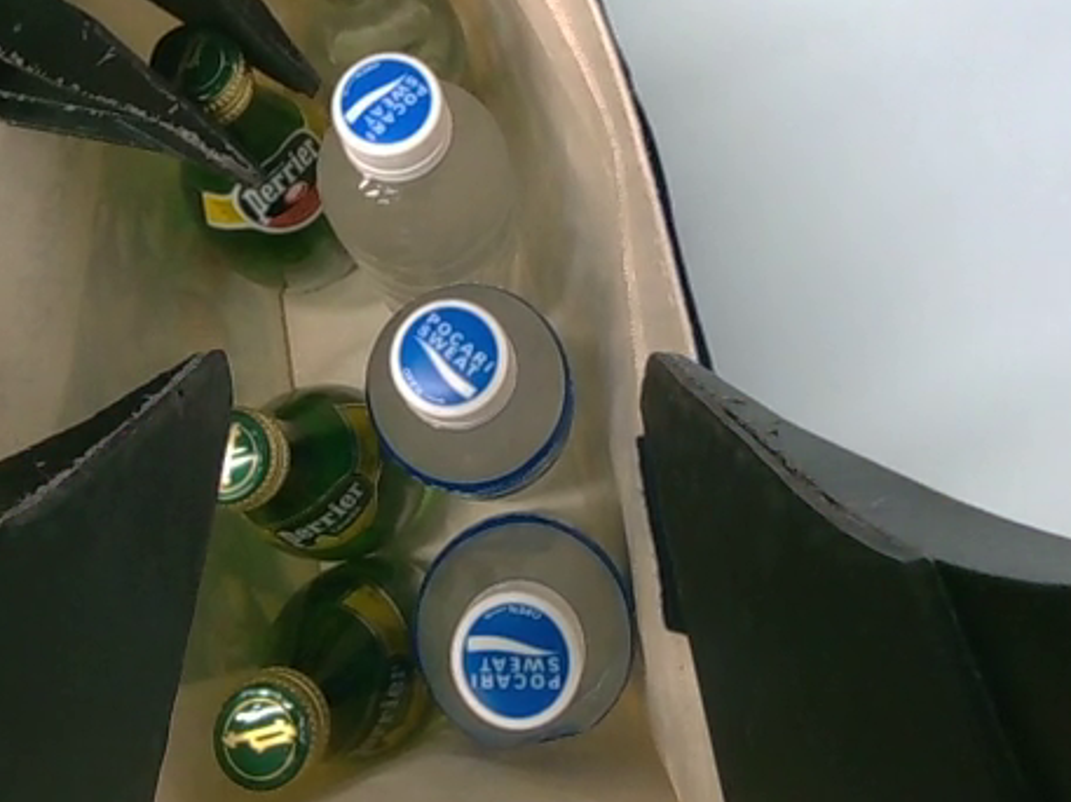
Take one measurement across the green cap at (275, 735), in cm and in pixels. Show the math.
Real size ≈ 2.4 cm
Edges: (240, 692), (302, 768)
Size in the image = √((302 - 240)² + (768 - 692)²) = 98 px
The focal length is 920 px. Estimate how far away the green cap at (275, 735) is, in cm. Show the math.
Depth = focal length · real size / size in the image = 920 · 2.4 / 98 = 22.5 cm
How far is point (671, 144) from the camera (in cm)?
44.5
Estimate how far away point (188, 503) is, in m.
0.126
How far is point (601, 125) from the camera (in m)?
0.206
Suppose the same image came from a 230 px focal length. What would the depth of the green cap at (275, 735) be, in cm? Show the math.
Depth = focal length · real size / size in the image = 230 · 2.4 / 98 = 5.6 cm
